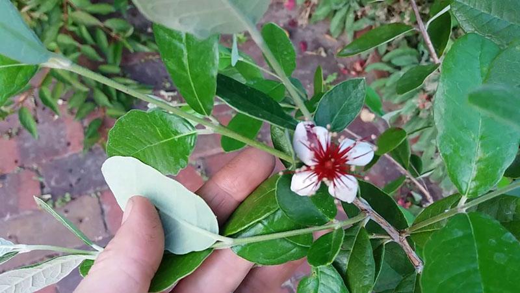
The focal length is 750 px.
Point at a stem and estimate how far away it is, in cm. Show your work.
Location: (161, 103)
Endpoints: (52, 58), (292, 160)
Size in pixels = √((292 - 52)² + (160 - 58)²) = 261 px
True size ≈ 11.2 cm
Distance = focal length · true size / size in pixels = 750 · 11.2 / 261 = 32.2 cm
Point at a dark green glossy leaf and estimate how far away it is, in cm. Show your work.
Location: (153, 139)
Endpoints: (108, 132), (194, 146)
Size in pixels = √((194 - 108)² + (146 - 132)²) = 87 px
True size ≈ 4.3 cm
Distance = focal length · true size / size in pixels = 750 · 4.3 / 87 = 37.1 cm
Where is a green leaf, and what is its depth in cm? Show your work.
Location: (168, 200)
Endpoints: (108, 159), (213, 242)
Size in pixels = √((213 - 108)² + (242 - 159)²) = 134 px
True size ≈ 6.8 cm
Distance = focal length · true size / size in pixels = 750 · 6.8 / 134 = 38.1 cm
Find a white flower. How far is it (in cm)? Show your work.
Location: (327, 162)
Endpoints: (292, 142), (357, 180)
Size in pixels = √((357 - 292)² + (180 - 142)²) = 75 px
True size ≈ 3.5 cm
Distance = focal length · true size / size in pixels = 750 · 3.5 / 75 = 35.0 cm
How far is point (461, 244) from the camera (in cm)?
30.7
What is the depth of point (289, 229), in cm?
37.3
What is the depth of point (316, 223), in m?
0.36
